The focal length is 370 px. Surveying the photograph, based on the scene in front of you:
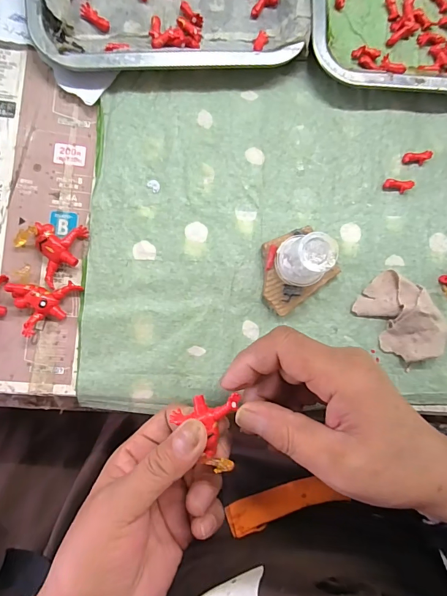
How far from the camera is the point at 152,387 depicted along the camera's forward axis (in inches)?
10.85

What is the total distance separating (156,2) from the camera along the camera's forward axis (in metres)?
0.296

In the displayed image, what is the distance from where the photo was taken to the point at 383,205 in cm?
30.6

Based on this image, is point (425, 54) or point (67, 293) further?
point (425, 54)

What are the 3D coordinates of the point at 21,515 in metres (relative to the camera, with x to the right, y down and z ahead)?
(-0.206, 0.223, 0.375)

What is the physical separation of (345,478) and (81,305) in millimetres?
208

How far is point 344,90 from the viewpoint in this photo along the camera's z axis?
0.311 metres

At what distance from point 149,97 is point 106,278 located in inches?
5.84

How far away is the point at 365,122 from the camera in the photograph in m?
0.309

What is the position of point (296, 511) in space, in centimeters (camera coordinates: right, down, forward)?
(5.7, 16.8, 28.9)

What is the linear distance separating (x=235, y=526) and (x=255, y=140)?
308mm

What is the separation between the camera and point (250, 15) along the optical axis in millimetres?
304

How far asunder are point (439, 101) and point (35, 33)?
329mm

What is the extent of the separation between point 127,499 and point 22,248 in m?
0.191

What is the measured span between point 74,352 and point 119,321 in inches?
1.57

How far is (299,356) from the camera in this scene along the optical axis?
201 mm

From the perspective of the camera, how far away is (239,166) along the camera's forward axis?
0.295 meters

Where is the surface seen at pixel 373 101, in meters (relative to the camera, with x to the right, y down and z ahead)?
(0.128, -0.167, 0.313)

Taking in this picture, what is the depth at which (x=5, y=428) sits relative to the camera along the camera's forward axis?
16.22 inches

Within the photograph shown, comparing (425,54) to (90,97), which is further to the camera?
(425,54)

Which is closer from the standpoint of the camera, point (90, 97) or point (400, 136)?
point (90, 97)
